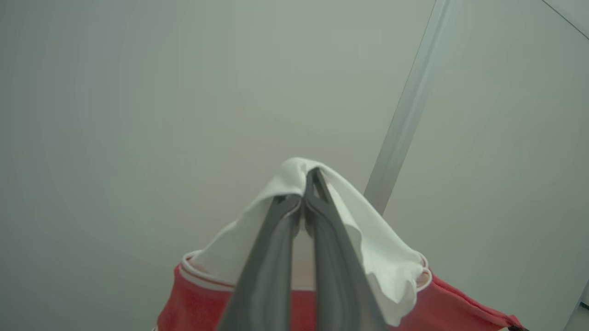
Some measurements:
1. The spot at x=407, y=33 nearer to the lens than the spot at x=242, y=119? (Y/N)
N
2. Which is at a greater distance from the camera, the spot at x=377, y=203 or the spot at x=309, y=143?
the spot at x=377, y=203
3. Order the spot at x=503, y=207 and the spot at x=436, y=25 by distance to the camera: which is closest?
the spot at x=436, y=25
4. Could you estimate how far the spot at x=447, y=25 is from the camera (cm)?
45.9 cm
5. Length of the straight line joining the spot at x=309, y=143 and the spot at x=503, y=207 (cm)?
58.4 cm
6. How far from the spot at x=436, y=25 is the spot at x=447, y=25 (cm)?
2.3 cm
